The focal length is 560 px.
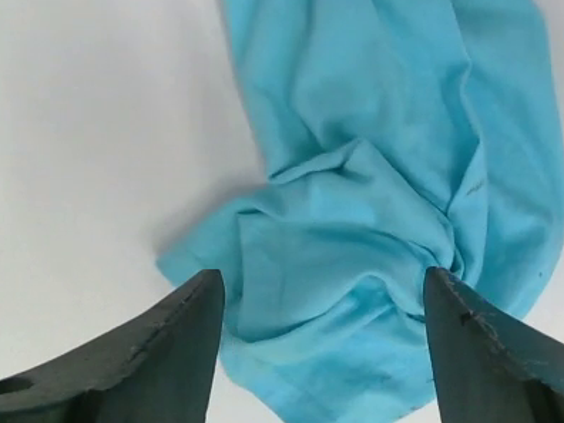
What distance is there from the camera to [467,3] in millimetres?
262

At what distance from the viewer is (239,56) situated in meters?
0.27

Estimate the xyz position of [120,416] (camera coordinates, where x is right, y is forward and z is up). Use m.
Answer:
(-0.023, 0.081, -0.029)

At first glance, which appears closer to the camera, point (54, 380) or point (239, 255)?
point (54, 380)

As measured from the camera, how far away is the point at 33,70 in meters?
0.28

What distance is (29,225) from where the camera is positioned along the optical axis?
0.30 m

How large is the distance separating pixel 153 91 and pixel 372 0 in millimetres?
115

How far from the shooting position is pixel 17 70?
0.28m

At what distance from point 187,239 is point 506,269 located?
16.7 cm

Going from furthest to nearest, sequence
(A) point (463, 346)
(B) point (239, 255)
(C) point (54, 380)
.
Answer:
1. (B) point (239, 255)
2. (A) point (463, 346)
3. (C) point (54, 380)

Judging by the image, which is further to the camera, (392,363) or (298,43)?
(392,363)

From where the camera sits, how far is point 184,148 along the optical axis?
28.7cm

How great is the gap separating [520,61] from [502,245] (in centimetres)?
9.3

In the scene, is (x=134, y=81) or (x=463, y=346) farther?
(x=134, y=81)

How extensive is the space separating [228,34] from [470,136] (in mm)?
129

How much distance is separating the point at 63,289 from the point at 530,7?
11.02 inches

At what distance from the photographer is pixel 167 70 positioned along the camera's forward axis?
27.8cm

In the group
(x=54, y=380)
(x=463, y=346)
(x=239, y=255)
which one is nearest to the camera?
(x=54, y=380)

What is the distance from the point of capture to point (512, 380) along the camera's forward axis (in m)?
0.08

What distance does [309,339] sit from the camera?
0.952ft

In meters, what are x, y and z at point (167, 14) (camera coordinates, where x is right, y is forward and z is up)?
(-0.055, 0.274, 0.095)

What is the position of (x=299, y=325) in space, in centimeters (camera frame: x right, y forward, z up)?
(1.0, 28.8, -5.9)

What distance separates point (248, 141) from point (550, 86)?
15.5cm
